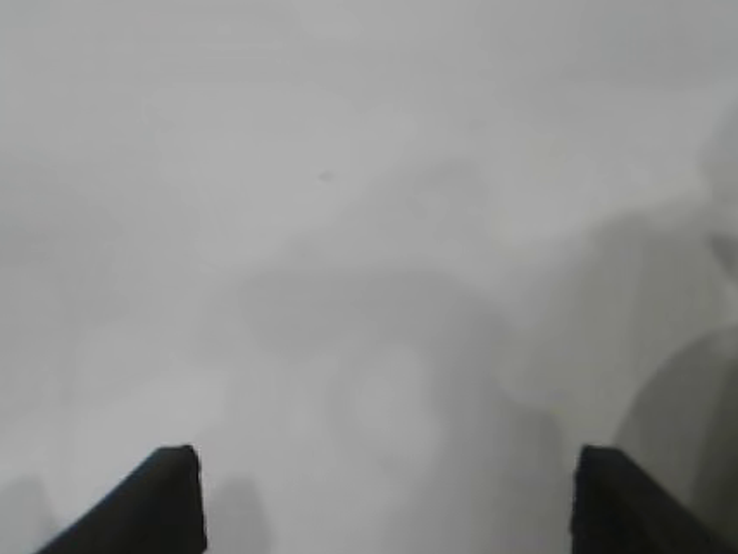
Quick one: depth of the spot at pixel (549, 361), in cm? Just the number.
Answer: 31.2
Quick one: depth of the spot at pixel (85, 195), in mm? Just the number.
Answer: 260
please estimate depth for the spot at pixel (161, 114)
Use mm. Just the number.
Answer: 280
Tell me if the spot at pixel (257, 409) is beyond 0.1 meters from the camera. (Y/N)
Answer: Y
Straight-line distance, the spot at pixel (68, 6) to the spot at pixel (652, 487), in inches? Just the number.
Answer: 9.5
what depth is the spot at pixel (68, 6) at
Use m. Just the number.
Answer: 0.280
